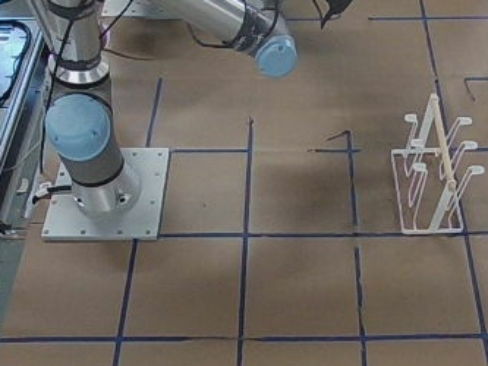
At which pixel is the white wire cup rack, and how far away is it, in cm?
(427, 205), 120.2 cm
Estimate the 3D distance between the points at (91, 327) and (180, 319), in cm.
17.8
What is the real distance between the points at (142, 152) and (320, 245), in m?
0.49
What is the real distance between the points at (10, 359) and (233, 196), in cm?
56.1
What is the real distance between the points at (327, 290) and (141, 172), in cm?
50.1
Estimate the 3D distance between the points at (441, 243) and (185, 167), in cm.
61.2
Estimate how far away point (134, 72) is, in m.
1.44
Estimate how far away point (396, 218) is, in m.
1.19
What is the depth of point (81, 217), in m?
1.19
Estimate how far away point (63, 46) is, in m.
1.01
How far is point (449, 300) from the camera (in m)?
1.10
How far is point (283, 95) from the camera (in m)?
1.39
